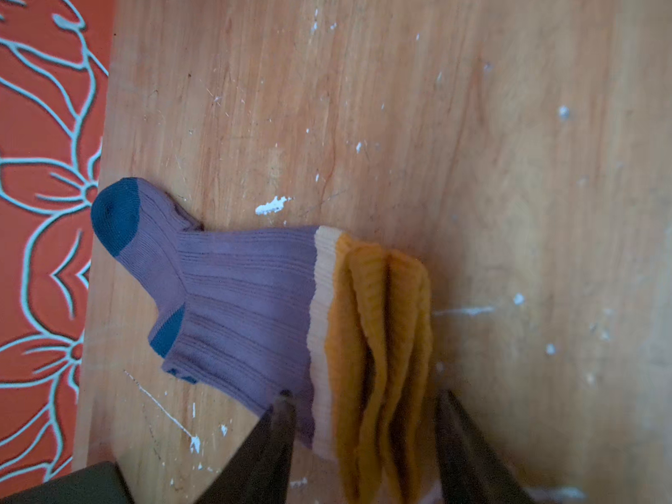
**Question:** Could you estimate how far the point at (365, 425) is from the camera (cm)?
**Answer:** Estimated at 9.2 cm.

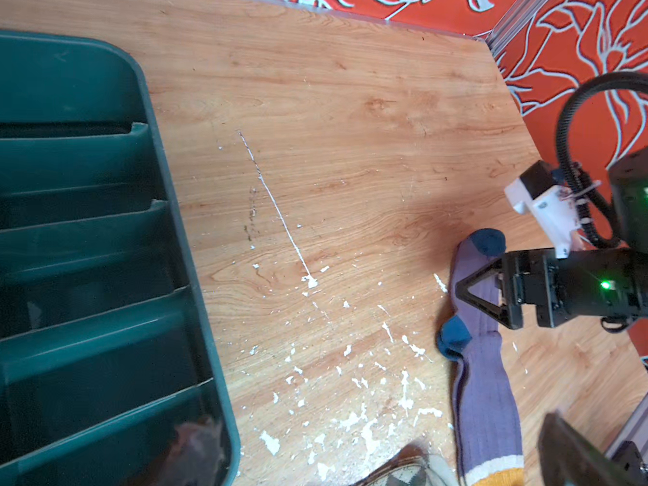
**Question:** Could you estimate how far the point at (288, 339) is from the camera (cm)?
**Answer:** Estimated at 32.1 cm.

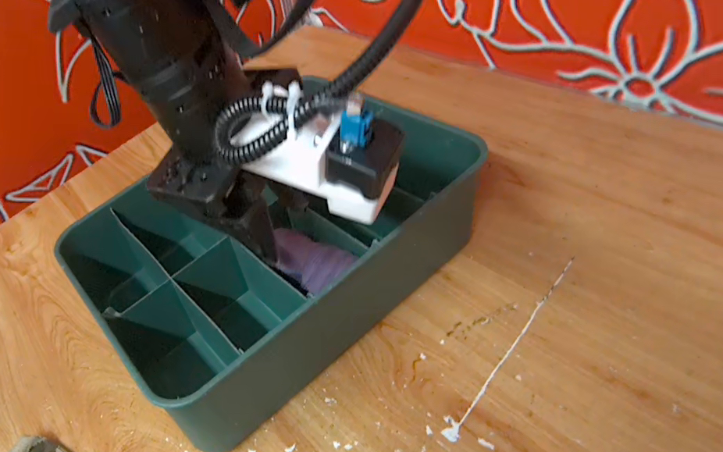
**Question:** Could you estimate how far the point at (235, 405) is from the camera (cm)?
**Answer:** Estimated at 33.0 cm.

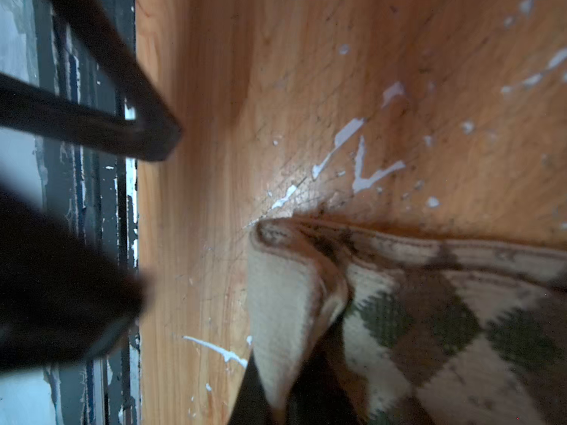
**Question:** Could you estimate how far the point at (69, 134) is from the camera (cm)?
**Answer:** Estimated at 7.7 cm.

